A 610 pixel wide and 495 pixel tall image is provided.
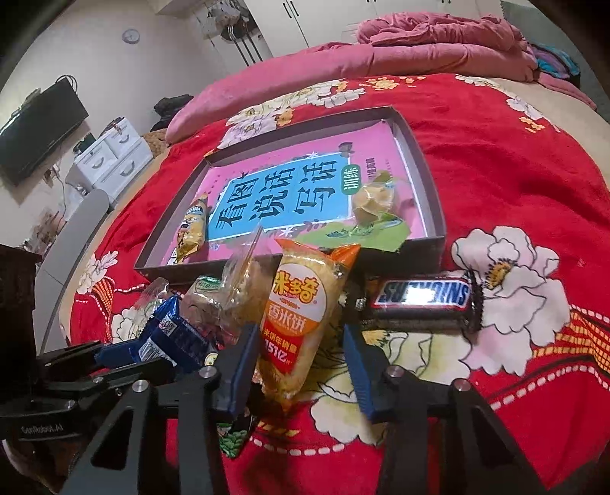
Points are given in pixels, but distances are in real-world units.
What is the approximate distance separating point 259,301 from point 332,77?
629 mm

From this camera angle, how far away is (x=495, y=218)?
0.436 ft

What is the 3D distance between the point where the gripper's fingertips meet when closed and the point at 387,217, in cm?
8.7

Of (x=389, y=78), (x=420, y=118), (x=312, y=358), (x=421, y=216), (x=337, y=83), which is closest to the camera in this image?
(x=312, y=358)

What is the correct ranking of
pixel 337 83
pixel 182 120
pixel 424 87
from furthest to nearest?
pixel 182 120 → pixel 337 83 → pixel 424 87

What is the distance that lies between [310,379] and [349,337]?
0.140ft

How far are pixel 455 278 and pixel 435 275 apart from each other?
2.6 cm

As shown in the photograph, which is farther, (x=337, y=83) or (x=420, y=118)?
(x=337, y=83)

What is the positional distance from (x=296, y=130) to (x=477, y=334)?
0.317 m

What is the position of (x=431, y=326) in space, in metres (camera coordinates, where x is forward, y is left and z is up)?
(0.115, -0.072, -0.033)

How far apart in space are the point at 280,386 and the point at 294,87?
66.3 centimetres

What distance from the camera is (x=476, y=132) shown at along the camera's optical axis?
18.1 cm

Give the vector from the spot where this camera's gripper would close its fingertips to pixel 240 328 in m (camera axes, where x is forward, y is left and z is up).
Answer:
(0.004, 0.038, 0.000)

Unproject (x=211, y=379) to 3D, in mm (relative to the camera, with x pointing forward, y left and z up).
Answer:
(72, 32, -40)

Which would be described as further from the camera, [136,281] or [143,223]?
[143,223]

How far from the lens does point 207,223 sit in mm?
265

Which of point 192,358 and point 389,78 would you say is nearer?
point 192,358

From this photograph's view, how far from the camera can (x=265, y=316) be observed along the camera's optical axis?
12.6 cm

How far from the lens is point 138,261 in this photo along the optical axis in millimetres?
229

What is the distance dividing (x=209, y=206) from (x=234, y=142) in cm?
18.9

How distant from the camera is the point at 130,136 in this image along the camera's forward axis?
1.126 m

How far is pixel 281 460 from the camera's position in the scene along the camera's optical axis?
0.331 ft

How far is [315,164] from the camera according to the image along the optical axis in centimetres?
25.4

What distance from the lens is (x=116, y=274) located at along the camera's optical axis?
301 mm

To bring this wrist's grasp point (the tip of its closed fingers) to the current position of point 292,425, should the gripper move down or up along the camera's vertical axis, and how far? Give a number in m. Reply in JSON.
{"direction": "down", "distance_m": 0.055}

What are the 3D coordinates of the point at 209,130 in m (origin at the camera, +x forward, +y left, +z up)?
(0.545, 0.265, 0.389)

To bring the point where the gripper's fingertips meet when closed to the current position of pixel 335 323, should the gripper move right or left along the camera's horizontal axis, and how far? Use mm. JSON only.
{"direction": "right", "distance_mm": 19}
